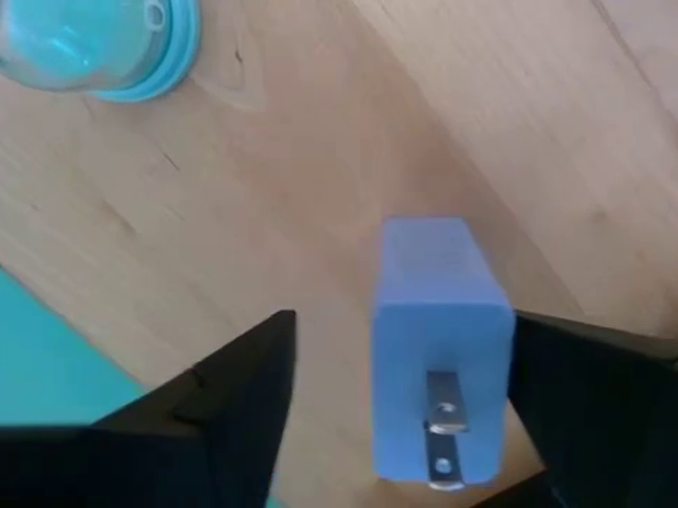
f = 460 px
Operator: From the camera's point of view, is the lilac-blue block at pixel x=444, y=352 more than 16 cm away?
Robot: no
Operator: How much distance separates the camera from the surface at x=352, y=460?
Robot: 17.4 cm
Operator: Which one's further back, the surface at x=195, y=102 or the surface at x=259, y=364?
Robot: the surface at x=195, y=102
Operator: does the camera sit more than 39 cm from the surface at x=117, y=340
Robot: no
